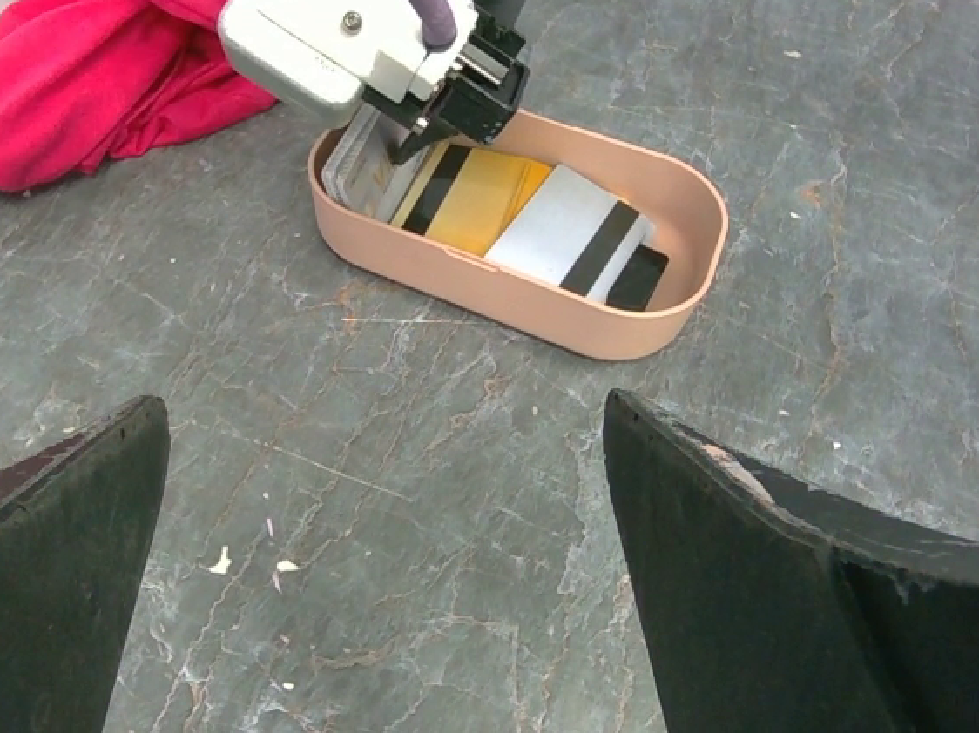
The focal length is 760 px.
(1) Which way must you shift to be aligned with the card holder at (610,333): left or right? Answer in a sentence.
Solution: That's right.
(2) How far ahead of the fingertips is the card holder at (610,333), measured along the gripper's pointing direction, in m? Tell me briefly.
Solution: 0.114 m or so.
